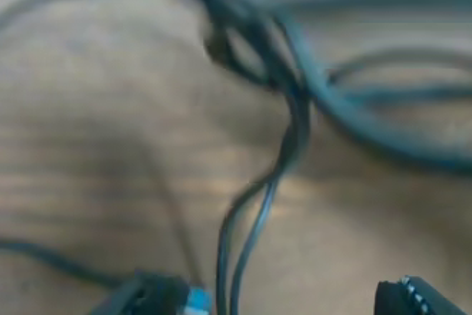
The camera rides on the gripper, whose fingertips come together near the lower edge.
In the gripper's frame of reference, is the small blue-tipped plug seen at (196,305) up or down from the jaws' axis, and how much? down 0.111 m
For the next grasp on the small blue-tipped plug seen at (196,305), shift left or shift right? left
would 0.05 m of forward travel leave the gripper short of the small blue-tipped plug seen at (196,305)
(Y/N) Y
